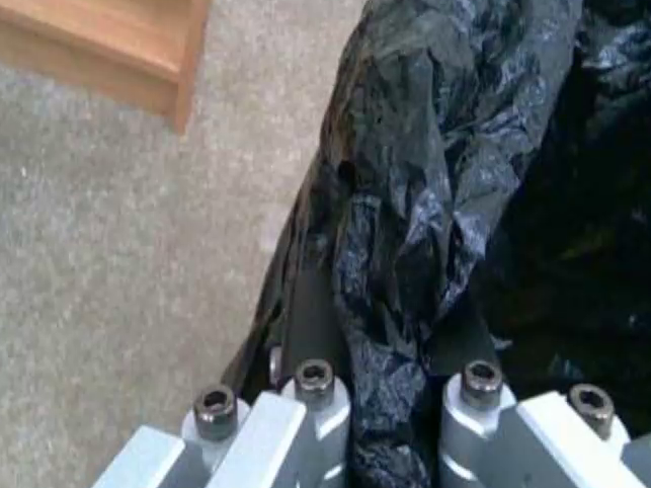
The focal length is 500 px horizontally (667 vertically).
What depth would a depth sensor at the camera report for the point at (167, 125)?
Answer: The camera is 52.3 cm from the point at (167, 125).
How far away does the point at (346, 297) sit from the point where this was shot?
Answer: Somewhere near 10.5 cm.
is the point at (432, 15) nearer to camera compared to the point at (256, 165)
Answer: Yes.
